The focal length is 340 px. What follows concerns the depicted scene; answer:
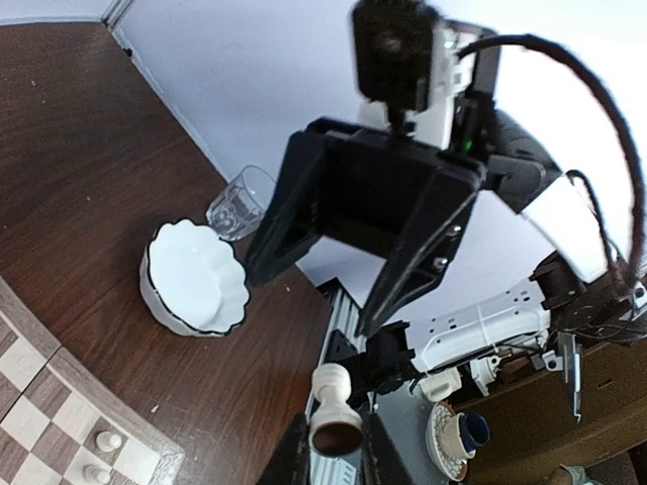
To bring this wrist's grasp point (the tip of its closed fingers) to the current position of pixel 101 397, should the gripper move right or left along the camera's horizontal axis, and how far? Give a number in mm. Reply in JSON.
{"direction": "left", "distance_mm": 186}

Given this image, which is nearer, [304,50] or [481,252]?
[304,50]

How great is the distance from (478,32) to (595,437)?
2.796 m

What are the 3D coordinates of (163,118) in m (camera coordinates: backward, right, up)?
(-0.471, -0.272, 0.214)

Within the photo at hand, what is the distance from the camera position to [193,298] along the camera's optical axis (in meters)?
0.371

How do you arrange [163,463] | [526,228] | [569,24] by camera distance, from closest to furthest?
[163,463], [569,24], [526,228]

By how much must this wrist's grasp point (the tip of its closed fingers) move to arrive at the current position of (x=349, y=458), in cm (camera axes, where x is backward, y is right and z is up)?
(-35.6, 2.3, -25.7)

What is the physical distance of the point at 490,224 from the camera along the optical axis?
0.578 metres

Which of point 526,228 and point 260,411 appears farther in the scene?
point 526,228

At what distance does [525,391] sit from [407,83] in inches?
117.29

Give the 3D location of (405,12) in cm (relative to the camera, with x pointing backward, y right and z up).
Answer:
(-10.3, 2.7, 8.9)

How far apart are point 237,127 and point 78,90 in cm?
28.2

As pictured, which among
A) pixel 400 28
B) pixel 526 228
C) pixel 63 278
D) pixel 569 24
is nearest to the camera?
pixel 400 28

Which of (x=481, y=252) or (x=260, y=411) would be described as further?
(x=481, y=252)

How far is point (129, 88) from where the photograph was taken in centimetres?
43.1

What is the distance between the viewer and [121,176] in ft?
1.182

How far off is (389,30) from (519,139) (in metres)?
0.155

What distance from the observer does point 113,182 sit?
346 millimetres

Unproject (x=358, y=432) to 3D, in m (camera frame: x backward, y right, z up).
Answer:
(-0.084, 0.007, -0.049)

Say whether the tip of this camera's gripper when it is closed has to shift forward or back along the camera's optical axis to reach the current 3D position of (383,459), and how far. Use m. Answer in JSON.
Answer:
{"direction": "back", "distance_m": 0.026}

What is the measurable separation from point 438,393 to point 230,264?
60.4 cm

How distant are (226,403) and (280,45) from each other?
1.714 ft

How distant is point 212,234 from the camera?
0.398 metres

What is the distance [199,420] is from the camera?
302 mm

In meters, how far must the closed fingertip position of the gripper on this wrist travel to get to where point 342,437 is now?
0.009

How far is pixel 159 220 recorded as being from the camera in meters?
0.386

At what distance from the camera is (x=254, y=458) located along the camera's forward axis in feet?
1.078
